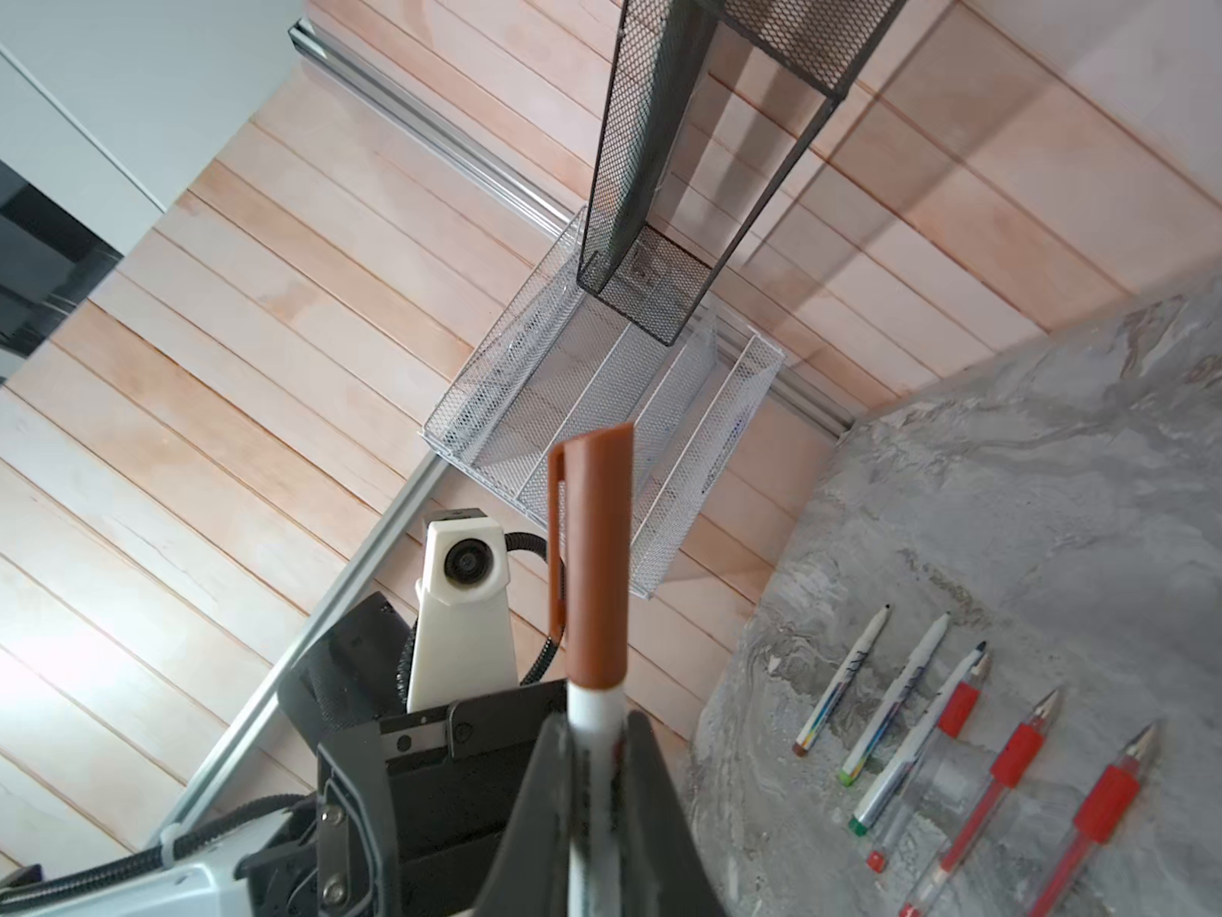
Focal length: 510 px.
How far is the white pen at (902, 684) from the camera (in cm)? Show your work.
Physical size ~ 13.1 cm
Endpoints: (841, 782), (947, 615)
Apparent size = sqrt((947 - 841)**2 + (782 - 615)**2) = 198 px
Distance = focal length * physical size / apparent size = 510 * 13.1 / 198 = 33.7 cm
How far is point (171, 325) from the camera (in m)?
0.68
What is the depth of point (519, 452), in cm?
64.1
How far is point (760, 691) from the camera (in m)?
0.53
